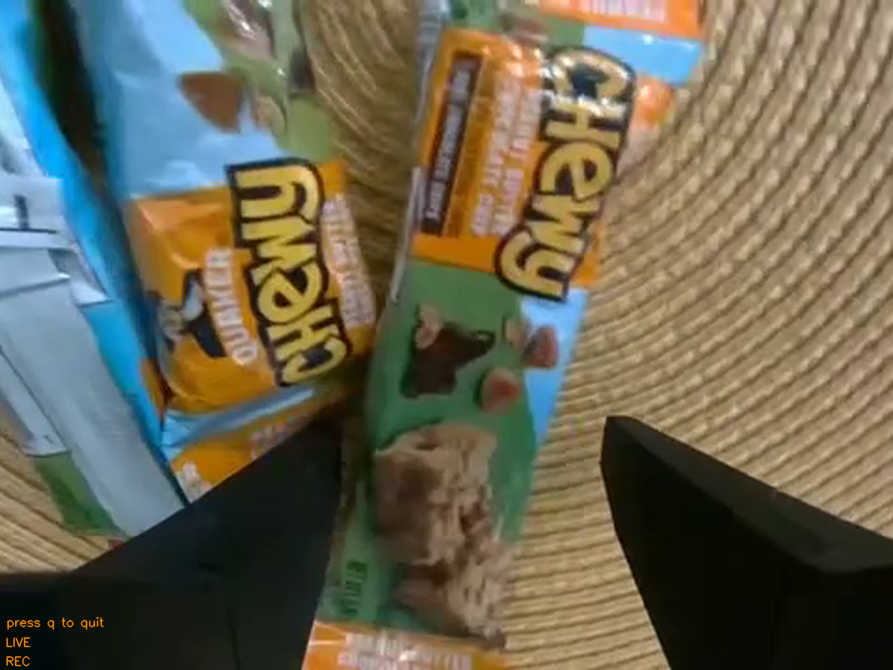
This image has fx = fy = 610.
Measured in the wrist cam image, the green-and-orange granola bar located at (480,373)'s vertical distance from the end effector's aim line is 0.7 in up.
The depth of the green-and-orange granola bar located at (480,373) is 3.6 in.
